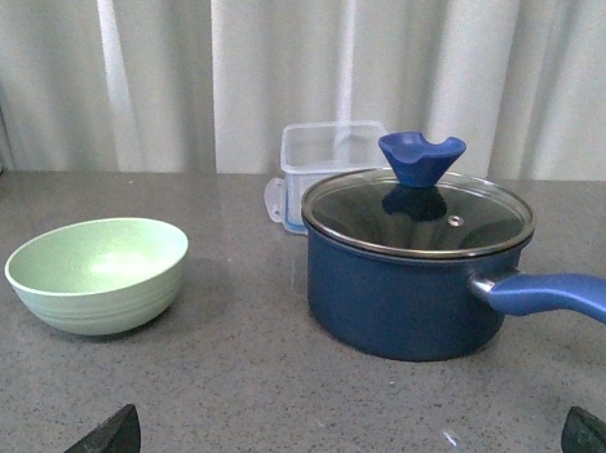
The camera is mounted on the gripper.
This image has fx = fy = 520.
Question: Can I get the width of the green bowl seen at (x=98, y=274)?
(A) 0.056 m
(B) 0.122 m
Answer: B

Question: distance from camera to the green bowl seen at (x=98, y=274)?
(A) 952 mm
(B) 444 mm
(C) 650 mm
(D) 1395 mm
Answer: B

